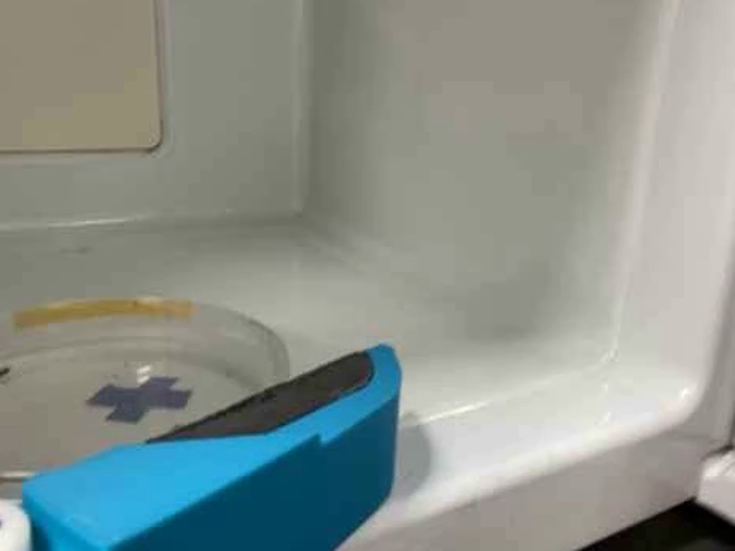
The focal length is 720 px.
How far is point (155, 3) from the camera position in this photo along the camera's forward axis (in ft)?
1.09

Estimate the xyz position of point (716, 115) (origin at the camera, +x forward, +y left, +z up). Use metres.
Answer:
(0.194, -0.095, 0.043)

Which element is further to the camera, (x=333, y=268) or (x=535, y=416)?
(x=333, y=268)

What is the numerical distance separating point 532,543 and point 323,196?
0.756 ft

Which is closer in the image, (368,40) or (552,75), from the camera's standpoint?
(552,75)

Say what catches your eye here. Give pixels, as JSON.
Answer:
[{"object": "dark blue cross", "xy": [142, 397]}, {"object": "dish", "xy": [23, 424]}, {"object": "yellow-brown strip", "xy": [102, 311]}]

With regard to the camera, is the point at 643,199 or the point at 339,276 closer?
the point at 643,199

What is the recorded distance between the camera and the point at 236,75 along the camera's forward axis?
35.6 cm

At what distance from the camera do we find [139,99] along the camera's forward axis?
34.1 centimetres

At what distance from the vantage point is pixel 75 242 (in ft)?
1.10

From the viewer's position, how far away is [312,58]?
36.9 cm

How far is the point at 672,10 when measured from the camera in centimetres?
20.2

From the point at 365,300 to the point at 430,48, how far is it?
0.11 m

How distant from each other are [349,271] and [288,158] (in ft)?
0.30

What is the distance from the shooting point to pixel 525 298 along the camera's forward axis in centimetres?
26.3

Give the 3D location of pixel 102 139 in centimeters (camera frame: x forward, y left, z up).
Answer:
(34.1, 12.5, 6.4)

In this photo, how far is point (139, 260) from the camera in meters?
0.32

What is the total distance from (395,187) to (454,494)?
0.602 feet
